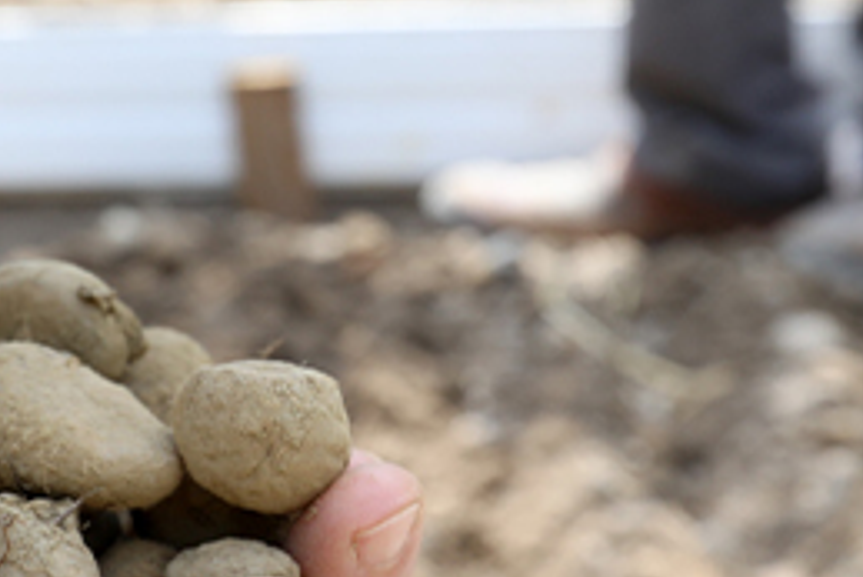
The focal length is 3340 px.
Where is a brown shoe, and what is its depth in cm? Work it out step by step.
Pixel: (584, 201)
Edges: (421, 188), (798, 208)
Apparent size = √((798 - 421)² + (208 - 188)²) = 378 px
Physical size ≈ 26.1 cm
Depth = focal length · physical size / apparent size = 3340 · 26.1 / 378 = 230.6 cm
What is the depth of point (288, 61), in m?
2.399
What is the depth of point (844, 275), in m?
2.116
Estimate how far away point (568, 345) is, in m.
2.052
